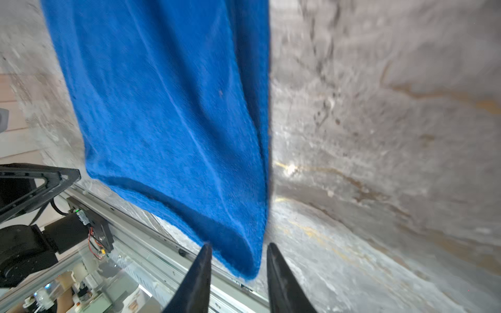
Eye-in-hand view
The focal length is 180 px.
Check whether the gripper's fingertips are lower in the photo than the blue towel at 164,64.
Yes.
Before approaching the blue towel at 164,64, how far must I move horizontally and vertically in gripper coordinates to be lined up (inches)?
You'd move 1.8 in to the left and 3.3 in up.
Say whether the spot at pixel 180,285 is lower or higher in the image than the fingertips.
The spot at pixel 180,285 is lower in the image.
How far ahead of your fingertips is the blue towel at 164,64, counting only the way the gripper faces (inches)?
Something like 2.4 in.
